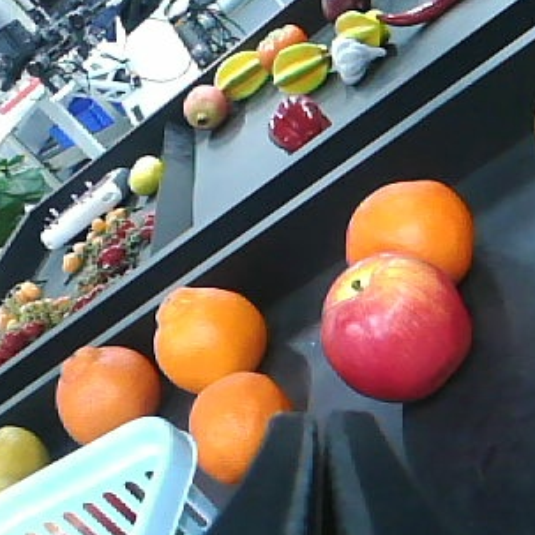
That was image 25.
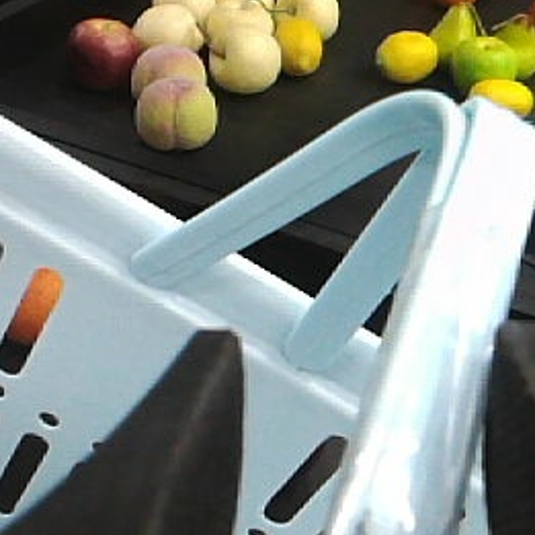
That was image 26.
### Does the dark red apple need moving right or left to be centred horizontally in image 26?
Right

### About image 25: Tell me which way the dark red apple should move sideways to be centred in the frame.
Left

